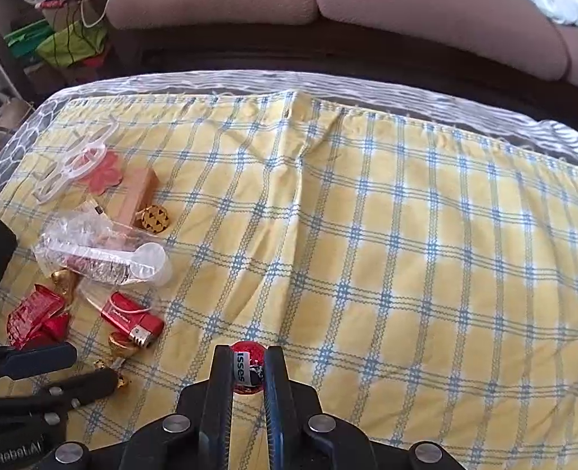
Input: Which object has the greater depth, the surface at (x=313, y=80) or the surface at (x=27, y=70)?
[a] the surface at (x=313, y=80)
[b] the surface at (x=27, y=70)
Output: [b] the surface at (x=27, y=70)
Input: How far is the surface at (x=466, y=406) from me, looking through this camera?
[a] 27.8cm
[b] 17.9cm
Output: [b] 17.9cm
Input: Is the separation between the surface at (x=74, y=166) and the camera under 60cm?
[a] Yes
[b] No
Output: [a] Yes
